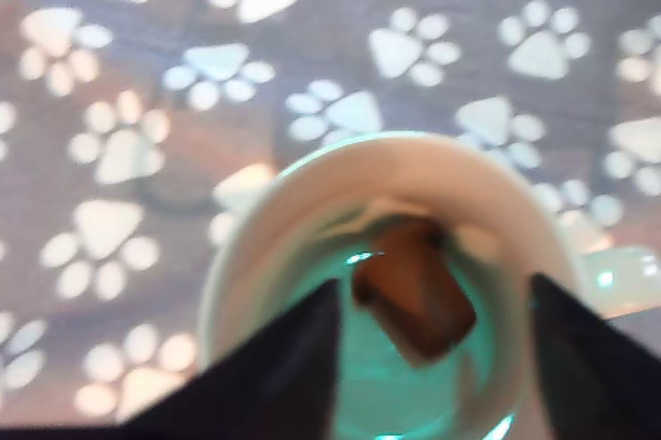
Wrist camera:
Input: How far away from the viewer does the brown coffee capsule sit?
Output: about 19.6 cm
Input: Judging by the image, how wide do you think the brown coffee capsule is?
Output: about 4.0 cm
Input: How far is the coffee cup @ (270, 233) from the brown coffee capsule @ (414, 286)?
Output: about 5.5 cm
